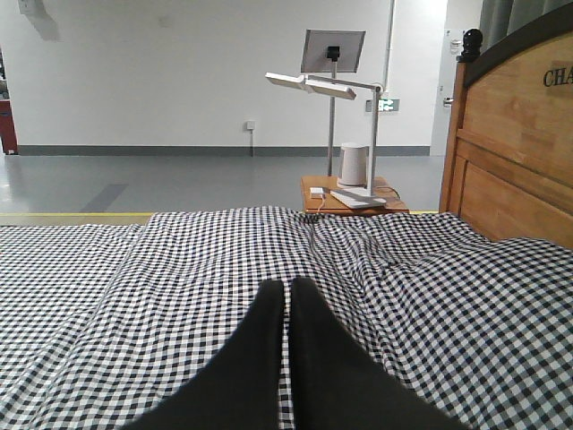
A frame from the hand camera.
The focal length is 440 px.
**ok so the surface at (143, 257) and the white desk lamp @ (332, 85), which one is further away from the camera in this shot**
The white desk lamp @ (332, 85).

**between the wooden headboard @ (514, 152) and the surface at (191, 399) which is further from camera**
Farther: the wooden headboard @ (514, 152)

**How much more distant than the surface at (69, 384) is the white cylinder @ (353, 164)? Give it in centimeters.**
It's 124.4 cm farther away.

